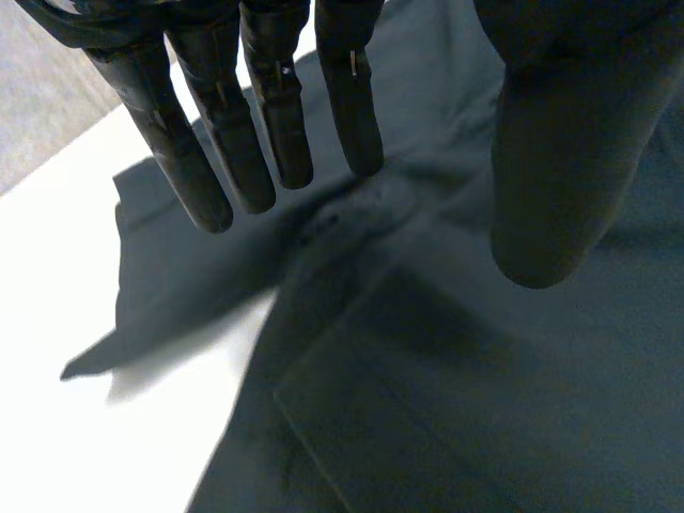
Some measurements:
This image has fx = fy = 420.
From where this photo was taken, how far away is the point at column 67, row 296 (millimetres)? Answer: 327 mm.
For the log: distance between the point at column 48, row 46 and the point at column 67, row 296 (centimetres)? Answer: 42.7 cm.
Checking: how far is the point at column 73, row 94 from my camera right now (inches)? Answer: 23.2 in.
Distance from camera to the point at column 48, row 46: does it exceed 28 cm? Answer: Yep.
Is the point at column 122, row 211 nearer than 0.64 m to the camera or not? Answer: Yep.
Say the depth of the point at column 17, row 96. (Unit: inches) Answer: 21.5 in.
